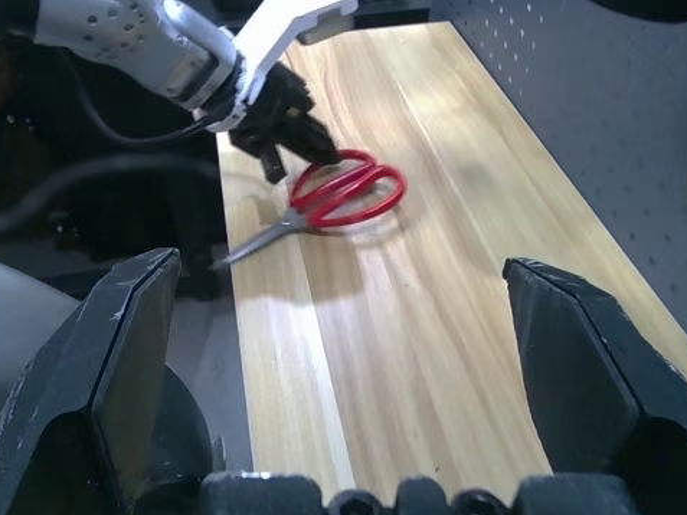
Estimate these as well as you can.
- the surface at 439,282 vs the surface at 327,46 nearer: the surface at 439,282
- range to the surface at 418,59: 62.3 centimeters
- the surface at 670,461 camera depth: 8.2 centimeters
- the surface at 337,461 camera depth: 32.8 centimeters
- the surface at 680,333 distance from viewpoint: 39.5 centimeters
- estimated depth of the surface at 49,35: 30.4 centimeters
